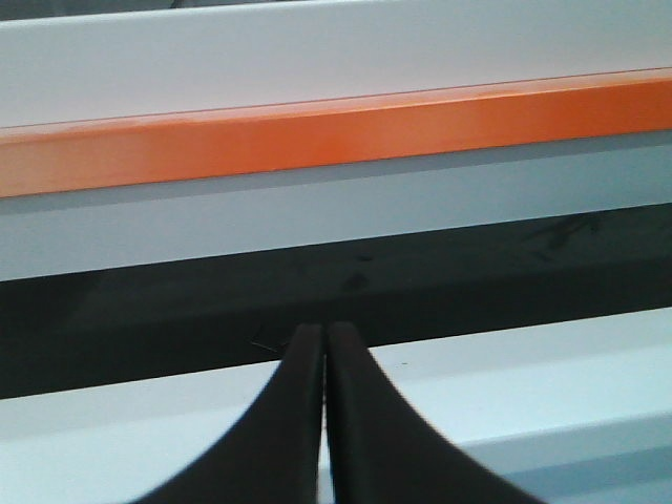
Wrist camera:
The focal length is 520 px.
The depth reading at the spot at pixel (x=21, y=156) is 7 inches.
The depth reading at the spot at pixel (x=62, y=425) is 9 inches.
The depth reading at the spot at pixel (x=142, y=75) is 8 inches.
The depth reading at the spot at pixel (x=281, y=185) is 9 inches.
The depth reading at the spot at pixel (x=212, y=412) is 9 inches.
